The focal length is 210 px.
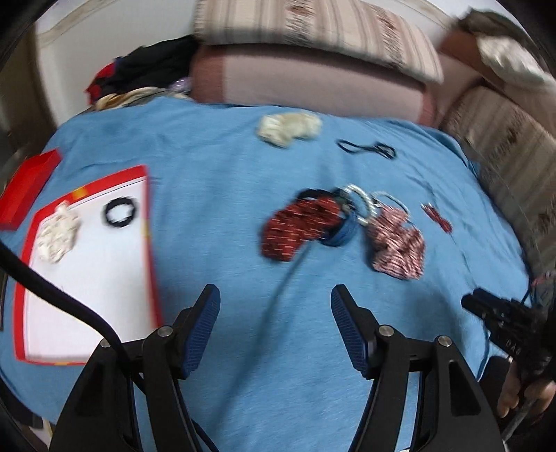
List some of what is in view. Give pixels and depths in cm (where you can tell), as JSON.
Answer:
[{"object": "white scrunchie", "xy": [57, 233]}, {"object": "red tray", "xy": [123, 255], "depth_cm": 20.9}, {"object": "dark red scrunchie", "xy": [298, 222], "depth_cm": 23.4}, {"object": "blue tie", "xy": [342, 233]}, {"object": "black cable", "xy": [52, 296]}, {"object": "black ring tie", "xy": [120, 212]}]

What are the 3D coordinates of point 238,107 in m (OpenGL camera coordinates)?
(-0.096, 0.316, -0.467)

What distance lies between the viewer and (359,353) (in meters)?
0.068

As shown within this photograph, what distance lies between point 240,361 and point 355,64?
0.690 metres

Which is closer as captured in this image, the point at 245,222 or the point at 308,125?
the point at 245,222

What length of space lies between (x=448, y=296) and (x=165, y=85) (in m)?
0.810

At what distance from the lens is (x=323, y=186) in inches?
12.23

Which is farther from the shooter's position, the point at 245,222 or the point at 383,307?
the point at 245,222

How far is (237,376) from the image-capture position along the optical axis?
162mm

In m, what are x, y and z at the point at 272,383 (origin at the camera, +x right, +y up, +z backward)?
(-0.004, -0.138, -0.161)

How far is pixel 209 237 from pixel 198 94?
47.7 cm

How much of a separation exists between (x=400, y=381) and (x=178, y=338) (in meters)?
0.079

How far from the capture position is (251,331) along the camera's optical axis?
0.190 metres

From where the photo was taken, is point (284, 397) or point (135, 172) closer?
point (284, 397)

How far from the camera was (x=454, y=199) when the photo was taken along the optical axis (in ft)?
1.105

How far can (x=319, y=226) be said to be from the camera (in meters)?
0.233

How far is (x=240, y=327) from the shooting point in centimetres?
19.2

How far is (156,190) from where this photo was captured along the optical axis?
277 millimetres
